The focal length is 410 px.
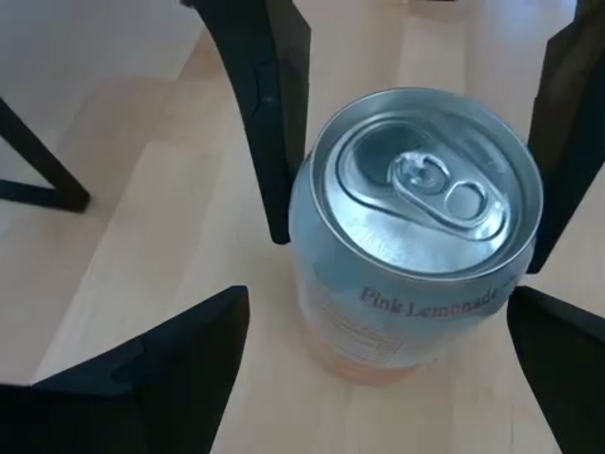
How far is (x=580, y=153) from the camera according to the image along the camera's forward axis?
97 millimetres

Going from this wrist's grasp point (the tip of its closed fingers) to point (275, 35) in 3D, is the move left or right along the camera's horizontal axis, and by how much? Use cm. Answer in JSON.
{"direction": "left", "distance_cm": 2.6}

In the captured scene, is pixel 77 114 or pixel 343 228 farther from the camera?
pixel 77 114

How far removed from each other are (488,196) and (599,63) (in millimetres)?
39

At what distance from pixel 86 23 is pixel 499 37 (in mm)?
297

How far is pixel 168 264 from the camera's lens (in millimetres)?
213

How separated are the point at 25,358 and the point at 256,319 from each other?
0.341 ft

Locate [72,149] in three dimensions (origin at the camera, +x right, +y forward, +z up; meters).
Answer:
(-0.132, 0.246, 0.045)

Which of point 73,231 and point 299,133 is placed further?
point 73,231

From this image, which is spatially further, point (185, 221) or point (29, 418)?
point (185, 221)

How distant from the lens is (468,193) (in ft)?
0.32

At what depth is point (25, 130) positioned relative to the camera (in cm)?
17.7

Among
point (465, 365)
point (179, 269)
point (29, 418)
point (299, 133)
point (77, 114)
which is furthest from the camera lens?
point (77, 114)

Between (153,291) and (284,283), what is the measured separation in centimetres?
6.4

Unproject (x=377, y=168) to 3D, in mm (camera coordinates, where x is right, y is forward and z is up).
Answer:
(19, 100, 14)

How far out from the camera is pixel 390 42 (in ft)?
0.95

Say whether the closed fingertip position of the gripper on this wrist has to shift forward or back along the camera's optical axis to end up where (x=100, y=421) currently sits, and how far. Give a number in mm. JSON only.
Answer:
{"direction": "back", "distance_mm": 54}

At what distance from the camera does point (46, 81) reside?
0.27m

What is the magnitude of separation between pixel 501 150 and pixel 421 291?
44 millimetres

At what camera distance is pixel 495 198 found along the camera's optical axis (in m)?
0.10

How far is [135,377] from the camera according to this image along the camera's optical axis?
6.3 centimetres

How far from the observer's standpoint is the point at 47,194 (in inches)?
9.06

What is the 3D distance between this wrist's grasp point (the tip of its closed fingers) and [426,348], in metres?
0.02

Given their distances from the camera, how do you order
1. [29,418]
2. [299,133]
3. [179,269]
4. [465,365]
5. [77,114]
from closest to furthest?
[29,418] → [299,133] → [465,365] → [179,269] → [77,114]

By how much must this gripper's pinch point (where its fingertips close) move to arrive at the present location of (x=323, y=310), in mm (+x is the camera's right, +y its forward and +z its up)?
(-13, 5, -3)

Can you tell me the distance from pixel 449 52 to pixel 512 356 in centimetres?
21.2

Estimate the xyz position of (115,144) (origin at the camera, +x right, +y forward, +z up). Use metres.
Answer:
(-0.109, 0.247, 0.048)
